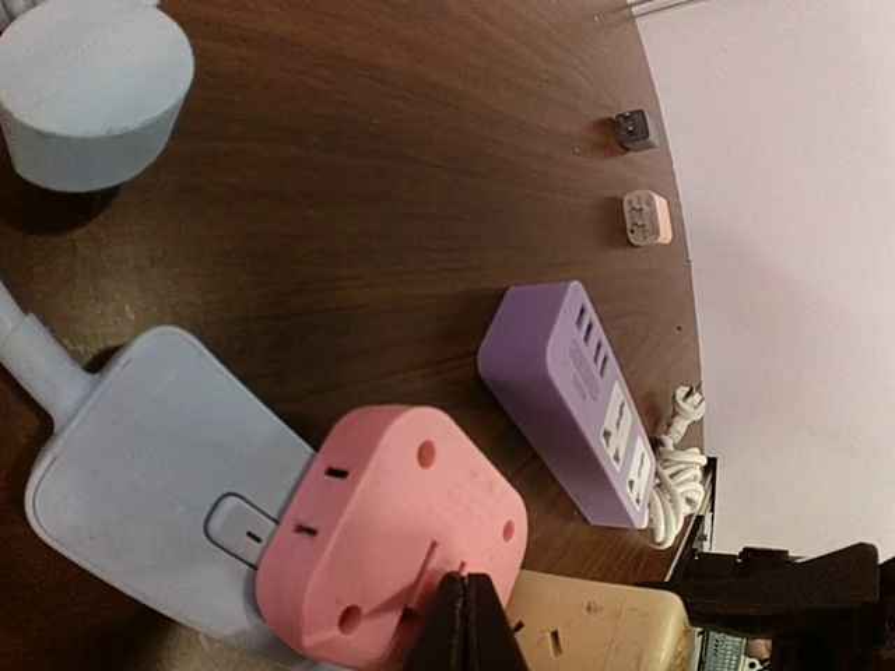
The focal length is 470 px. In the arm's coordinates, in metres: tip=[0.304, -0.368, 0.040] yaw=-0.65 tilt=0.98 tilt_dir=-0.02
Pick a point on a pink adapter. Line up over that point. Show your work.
Pink adapter: pixel (399, 506)
Where the gripper would land: (333, 540)
Offset right in the picture ~ -0.016 m (as if seen from straight overhead; perspective puts the point's pixel right of the landing spot)
Offset up in the picture ~ 0.022 m
Picture right, in the arm's axes = (cos(yaw), sin(yaw)) = (cos(-0.65), sin(-0.65)) = (0.796, -0.605)
Picture up, in the arm's axes = (-sin(yaw), cos(yaw)) = (0.605, 0.796)
Move = offset right * picture right + offset up * picture up = -0.016 * (0.796, -0.605) + 0.022 * (0.605, 0.796) = (0.001, 0.027) m
Goal = tip + move = (0.304, -0.368) + (0.001, 0.027) = (0.305, -0.341) m
Distance to move = sqrt(0.001**2 + 0.027**2) = 0.027 m
Lined up before moving (within 0.02 m)? 0.027 >= 0.02, so no
